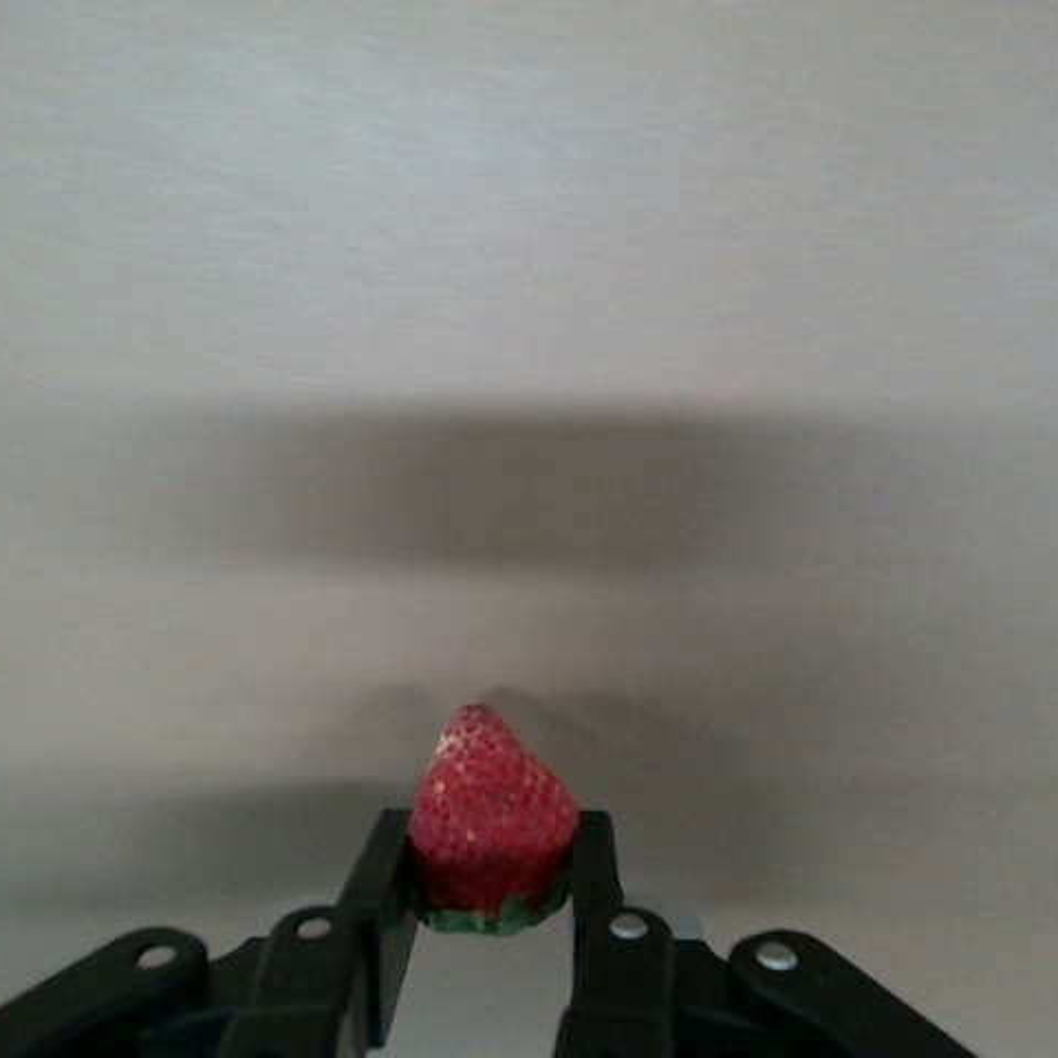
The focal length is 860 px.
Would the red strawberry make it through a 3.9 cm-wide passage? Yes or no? Yes
